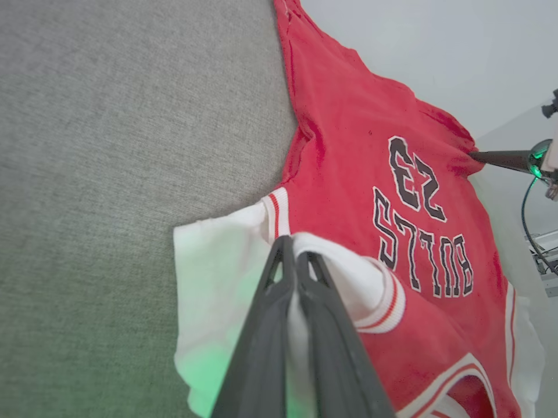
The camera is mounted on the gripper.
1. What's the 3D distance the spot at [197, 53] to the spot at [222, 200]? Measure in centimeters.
10.5 cm
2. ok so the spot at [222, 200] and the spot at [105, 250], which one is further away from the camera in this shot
The spot at [222, 200]
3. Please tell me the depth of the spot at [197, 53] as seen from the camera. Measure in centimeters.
18.8 cm
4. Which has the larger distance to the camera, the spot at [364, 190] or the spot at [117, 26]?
The spot at [364, 190]
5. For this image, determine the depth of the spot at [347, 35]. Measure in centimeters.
47.2 cm
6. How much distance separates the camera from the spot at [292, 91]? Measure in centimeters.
22.3 cm
